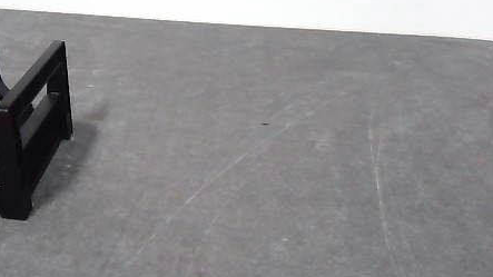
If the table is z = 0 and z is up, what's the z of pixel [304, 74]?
0.000 meters
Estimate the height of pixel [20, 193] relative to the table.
0.019 meters
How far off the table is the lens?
0.208 meters
